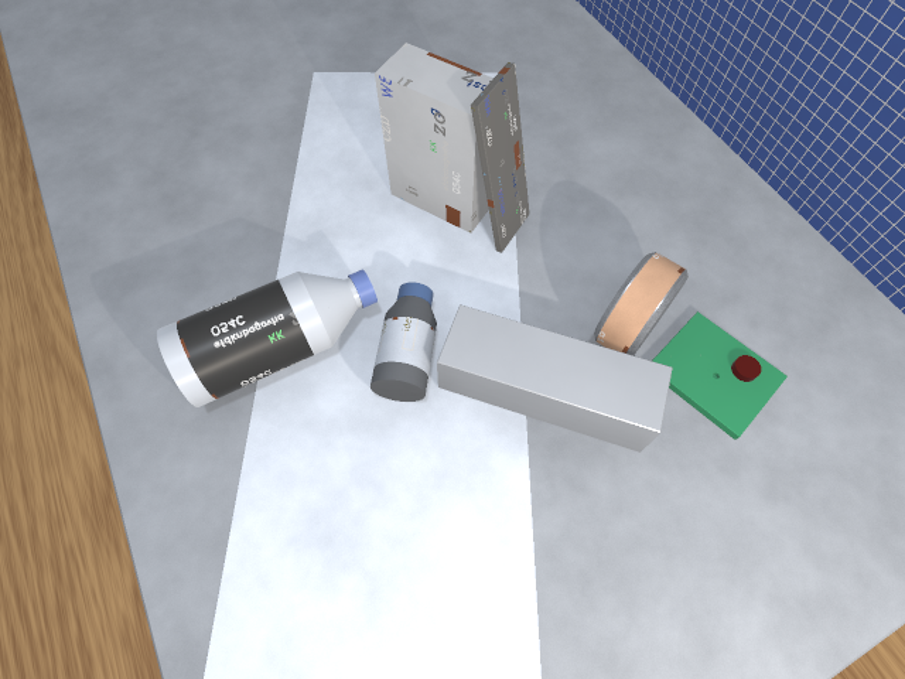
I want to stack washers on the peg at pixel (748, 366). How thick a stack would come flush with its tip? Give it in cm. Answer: 0.8 cm.
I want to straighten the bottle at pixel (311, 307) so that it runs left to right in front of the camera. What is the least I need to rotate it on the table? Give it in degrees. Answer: 28 deg.
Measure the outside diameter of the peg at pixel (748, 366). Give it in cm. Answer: 2.1 cm.
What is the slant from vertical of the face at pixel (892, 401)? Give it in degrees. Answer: 90 deg.
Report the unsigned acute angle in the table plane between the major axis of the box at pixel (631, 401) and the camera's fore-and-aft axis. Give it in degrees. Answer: 71 deg.
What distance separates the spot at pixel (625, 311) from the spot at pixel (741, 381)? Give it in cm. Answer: 12.8 cm.
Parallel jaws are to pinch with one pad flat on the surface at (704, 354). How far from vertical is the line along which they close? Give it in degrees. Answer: 0 deg.
